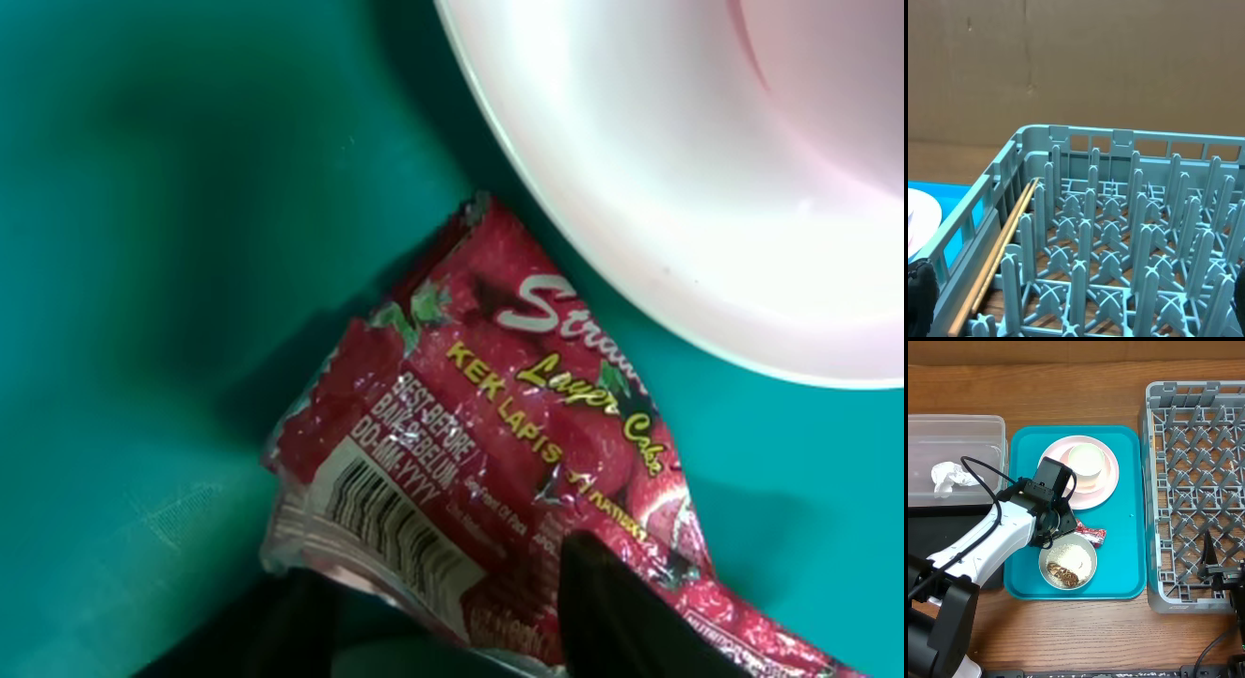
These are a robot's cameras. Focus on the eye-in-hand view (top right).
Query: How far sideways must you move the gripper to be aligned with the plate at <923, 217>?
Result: 194 mm left
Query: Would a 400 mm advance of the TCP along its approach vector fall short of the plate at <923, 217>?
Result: Nope
